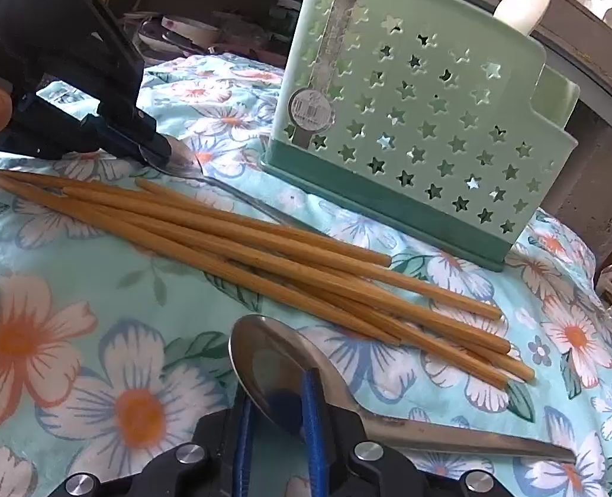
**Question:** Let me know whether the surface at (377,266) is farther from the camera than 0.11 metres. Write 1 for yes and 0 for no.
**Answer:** 1

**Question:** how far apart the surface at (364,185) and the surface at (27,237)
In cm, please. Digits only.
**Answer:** 18.6

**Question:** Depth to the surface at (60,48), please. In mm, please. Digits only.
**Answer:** 127

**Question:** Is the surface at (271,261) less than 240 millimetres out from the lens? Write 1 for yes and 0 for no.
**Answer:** 1

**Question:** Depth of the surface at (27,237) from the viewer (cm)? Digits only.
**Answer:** 13.4

